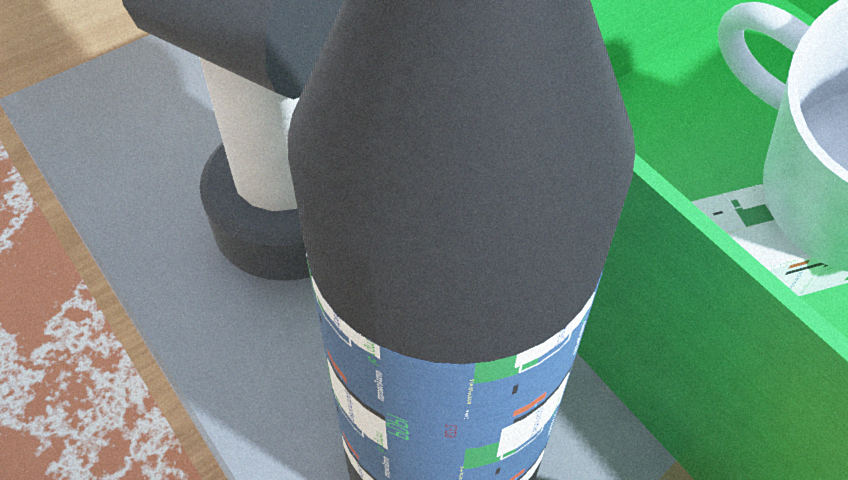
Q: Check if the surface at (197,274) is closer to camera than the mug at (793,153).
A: Nope.
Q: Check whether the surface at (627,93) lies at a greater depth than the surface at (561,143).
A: Yep.
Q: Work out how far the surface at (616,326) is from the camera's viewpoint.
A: 32 cm.
